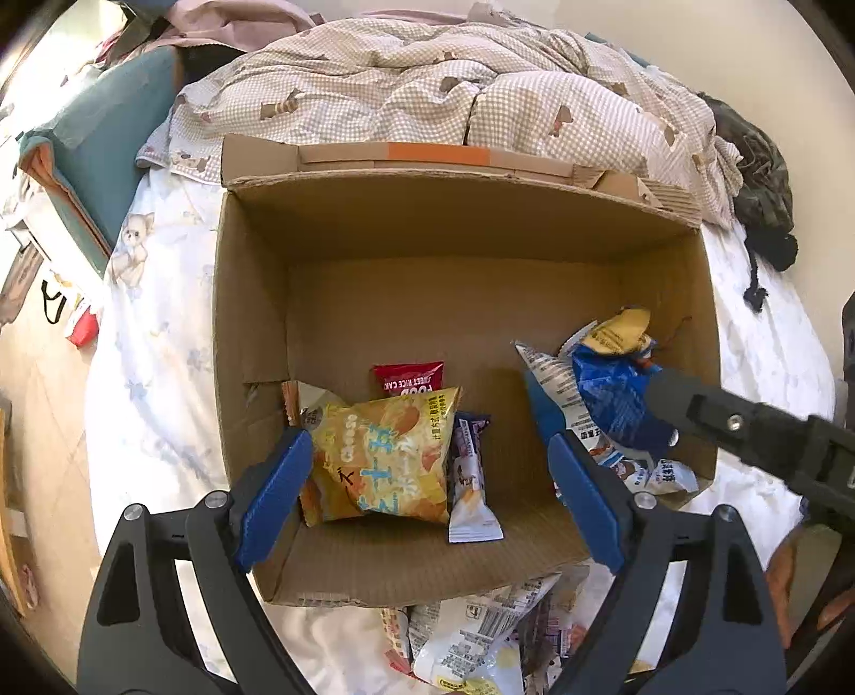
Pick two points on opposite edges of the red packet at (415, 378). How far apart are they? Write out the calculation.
Real size ≈ 4.1 cm
Opposite edges: (378, 381), (442, 377)
Size in pixels = √((442 − 378)² + (381 − 377)²) = 64 px
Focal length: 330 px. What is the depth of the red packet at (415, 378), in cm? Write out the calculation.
Distance from the camera = focal length × real size ÷ size in pixels = 330 × 4.1 ÷ 64 = 21.1 cm
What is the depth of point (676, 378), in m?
0.098
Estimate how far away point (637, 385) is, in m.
0.133
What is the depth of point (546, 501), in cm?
19.8
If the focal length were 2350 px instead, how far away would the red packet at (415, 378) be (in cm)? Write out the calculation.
Distance from the camera = focal length × real size ÷ size in pixels = 2350 × 4.1 ÷ 64 = 150.5 cm
